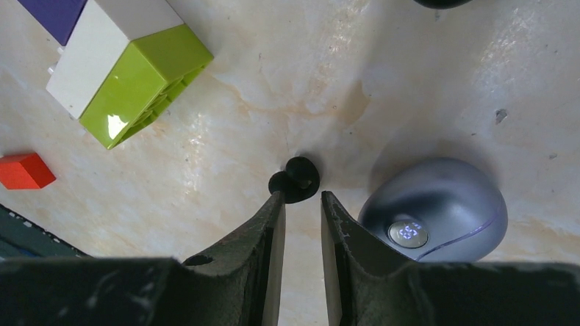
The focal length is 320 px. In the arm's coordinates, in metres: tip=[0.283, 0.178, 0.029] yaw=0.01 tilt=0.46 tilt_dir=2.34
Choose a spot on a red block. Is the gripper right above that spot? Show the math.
Red block: at (24, 171)
Where the gripper would land: (308, 186)
Gap right in the image: about -0.225 m
Gap up in the image: about -0.043 m (as if seen from straight overhead; perspective puts the point's pixel above the landing spot)
Image right, in the arm's axes = (cos(yaw), sin(yaw)) = (cos(0.01), sin(0.01)) = (1.000, 0.010)
Image up, in the arm's axes = (-sin(yaw), cos(yaw)) = (-0.010, 1.000)
Move = gap right * image right + gap up * image up = -0.225 * (1.000, 0.010) + (-0.043) * (-0.010, 1.000) = (-0.225, -0.045) m
Goal = tip + move = (0.283, 0.178) + (-0.225, -0.045) = (0.058, 0.133) m
Length of the move = sqrt((-0.225)^2 + (-0.045)^2) = 0.229 m
Lined up (within 0.02 m)? 0.229 >= 0.02, so no
